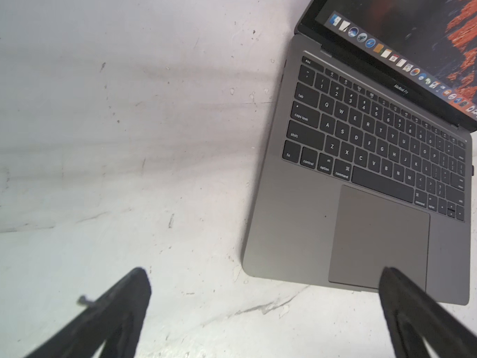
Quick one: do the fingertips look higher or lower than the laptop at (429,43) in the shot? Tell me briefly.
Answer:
The fingertips are lower in the shot.
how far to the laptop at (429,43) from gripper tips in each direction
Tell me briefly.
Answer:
Move 16.2 cm right, 7.1 cm up and 19.1 cm forward.
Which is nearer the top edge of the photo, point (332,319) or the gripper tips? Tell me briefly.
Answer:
The gripper tips are closer to the top edge than point (332,319).
